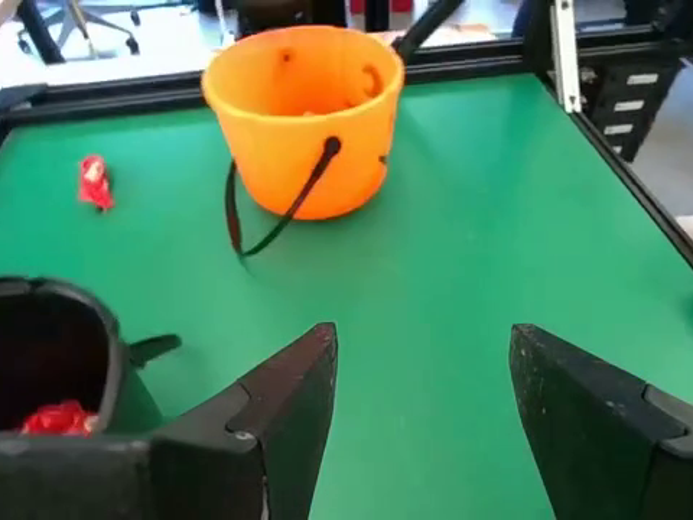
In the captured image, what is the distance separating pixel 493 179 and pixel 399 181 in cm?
10.4

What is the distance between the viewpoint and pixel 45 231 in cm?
49.2

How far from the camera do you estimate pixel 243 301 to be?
1.381 feet

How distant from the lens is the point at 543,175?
514 millimetres

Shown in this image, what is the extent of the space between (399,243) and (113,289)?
271mm

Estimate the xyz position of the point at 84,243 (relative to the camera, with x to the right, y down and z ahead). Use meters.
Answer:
(-0.263, -0.017, 0.478)

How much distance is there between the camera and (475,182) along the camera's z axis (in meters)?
0.510

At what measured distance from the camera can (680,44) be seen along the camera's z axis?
2.168 ft

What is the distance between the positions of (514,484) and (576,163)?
0.372 m

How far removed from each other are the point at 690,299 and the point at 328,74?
0.413 m

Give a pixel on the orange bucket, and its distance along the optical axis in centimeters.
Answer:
(311,137), 37.5 centimeters

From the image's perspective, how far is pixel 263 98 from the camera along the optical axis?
496 mm

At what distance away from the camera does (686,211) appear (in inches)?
64.88

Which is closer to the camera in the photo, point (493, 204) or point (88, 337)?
point (88, 337)

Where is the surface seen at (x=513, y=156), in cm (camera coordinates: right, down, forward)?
(19.5, -12.0, 53.8)

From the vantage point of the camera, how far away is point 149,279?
0.443 metres

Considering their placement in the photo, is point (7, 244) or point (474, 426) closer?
point (474, 426)

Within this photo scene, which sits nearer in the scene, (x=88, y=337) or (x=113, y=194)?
(x=88, y=337)
